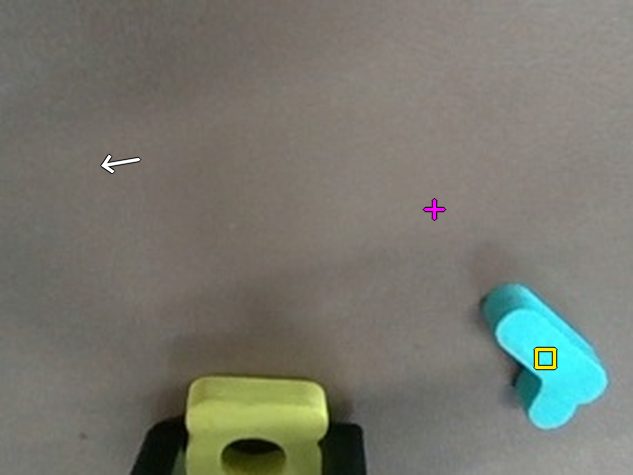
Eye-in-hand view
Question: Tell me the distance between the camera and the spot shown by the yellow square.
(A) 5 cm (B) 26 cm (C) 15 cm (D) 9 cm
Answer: C

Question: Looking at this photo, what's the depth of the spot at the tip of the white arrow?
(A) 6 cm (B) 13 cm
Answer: B

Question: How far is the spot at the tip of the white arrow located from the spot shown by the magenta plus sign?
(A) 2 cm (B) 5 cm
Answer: B

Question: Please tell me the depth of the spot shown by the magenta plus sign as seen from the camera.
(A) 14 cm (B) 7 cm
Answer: A

